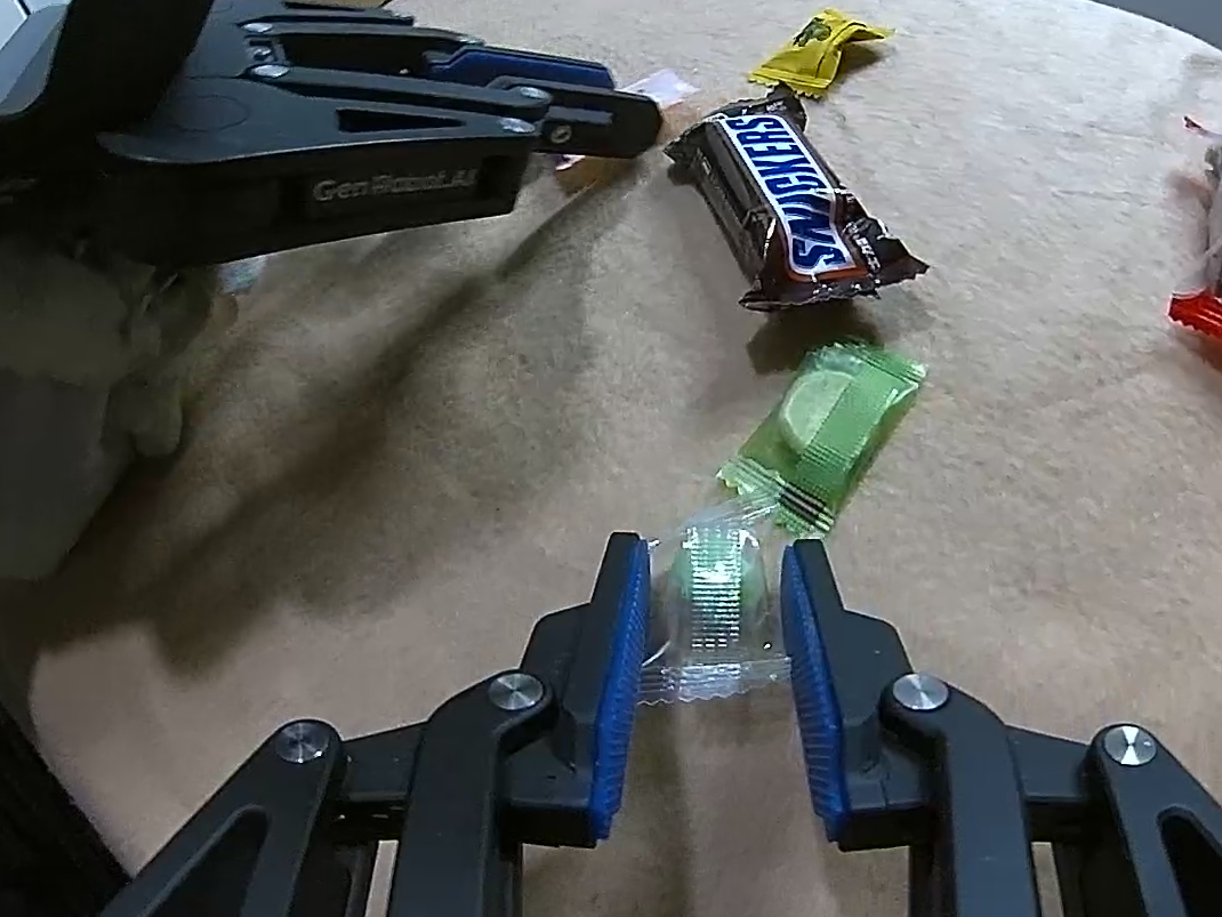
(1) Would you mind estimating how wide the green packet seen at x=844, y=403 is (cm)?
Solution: 2.3
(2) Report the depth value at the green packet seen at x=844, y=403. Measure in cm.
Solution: 14.3
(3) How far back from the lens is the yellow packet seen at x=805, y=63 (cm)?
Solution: 20.3
